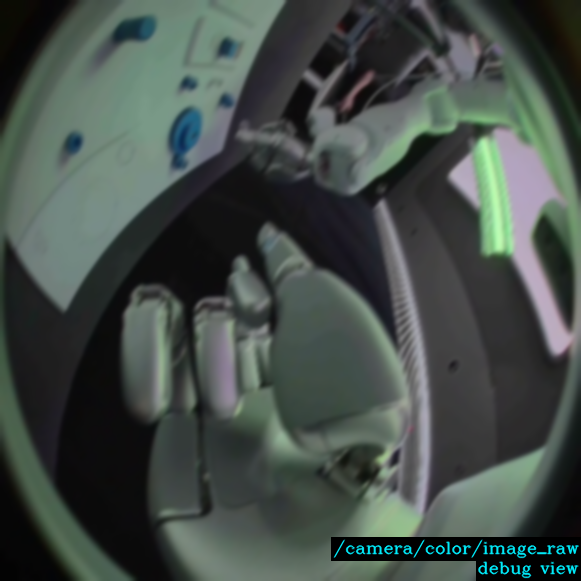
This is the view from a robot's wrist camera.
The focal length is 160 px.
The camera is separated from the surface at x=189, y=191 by 1.0 feet.
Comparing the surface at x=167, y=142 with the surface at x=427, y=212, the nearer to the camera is the surface at x=167, y=142.
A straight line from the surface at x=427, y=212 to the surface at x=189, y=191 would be 8.2 feet long.
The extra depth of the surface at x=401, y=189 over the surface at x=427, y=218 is 2.2 feet.
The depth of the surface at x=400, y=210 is 6.8 feet.
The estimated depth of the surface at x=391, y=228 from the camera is 6.9 feet.
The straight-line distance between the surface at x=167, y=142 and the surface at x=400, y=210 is 9.4 feet.
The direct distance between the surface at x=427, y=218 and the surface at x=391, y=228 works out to 2.0 feet.
